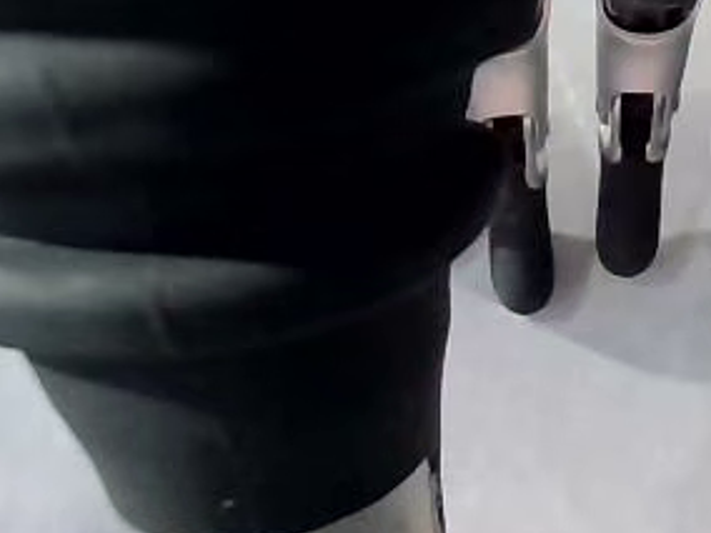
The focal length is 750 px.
[INFO] est. distance the surface at <404, 396> to the surface at <281, 491> (inches): 0.5
[INFO] est. distance the surface at <376, 406> to the surface at <354, 469> (inches): 0.2
[INFO] est. distance the surface at <416, 339> to the surface at <6, 33> (inches): 1.3
[INFO] the surface at <6, 33> z-depth (inches): 2.0
[INFO] the surface at <406, 394> camera range (inches): 2.4
[INFO] estimated depth of the surface at <354, 469> (inches): 2.4
